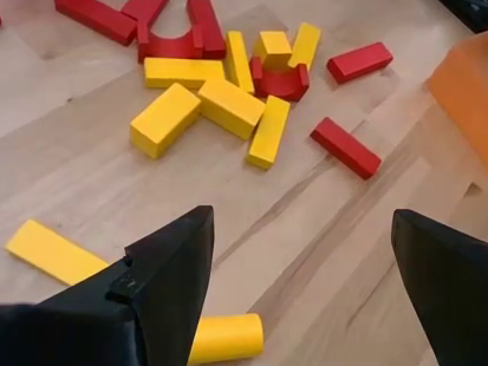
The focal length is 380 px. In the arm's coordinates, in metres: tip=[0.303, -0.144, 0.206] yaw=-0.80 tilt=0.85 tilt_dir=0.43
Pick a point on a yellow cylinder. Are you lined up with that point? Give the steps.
Yellow cylinder: at (228, 334)
Spot straight below the gripper: (181, 300)
Error right in the image ≈ 0.031 m
Error up in the image ≈ -0.024 m
Image right, in the arm's axes = (cos(yaw), sin(yaw)) = (cos(-0.80), sin(-0.80)) = (0.697, -0.717)
Image up, in the arm's axes = (-sin(yaw), cos(yaw)) = (0.717, 0.697)
Move = error right · image right + error up · image up = 0.031 · (0.697, -0.717) + (-0.024) · (0.717, 0.697) = (0.004, -0.039) m
New position = tip + move = (0.303, -0.144) + (0.004, -0.039) = (0.307, -0.183) m
Distance to move = √(0.004² + (-0.039)²) = 0.039 m
Lined up (within 0.02 m)? 0.039 ≥ 0.02, so no
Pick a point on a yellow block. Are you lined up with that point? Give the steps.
Yellow block: at (167, 117)
Spot straight below the gripper: (181, 300)
Error right in the image ≈ -0.029 m
Error up in the image ≈ 0.145 m
Image right, in the arm's axes = (cos(yaw), sin(yaw)) = (cos(-0.80), sin(-0.80)) = (0.697, -0.717)
Image up, in the arm's axes = (-sin(yaw), cos(yaw)) = (0.717, 0.697)
Move = error right · image right + error up · image up = -0.029 · (0.697, -0.717) + 0.145 · (0.717, 0.697) = (0.084, 0.122) m
New position = tip + move = (0.303, -0.144) + (0.084, 0.122) = (0.387, -0.022) m
Distance to move = √(0.084² + 0.122²) = 0.148 m
Lined up (within 0.02 m)? 0.148 ≥ 0.02, so no
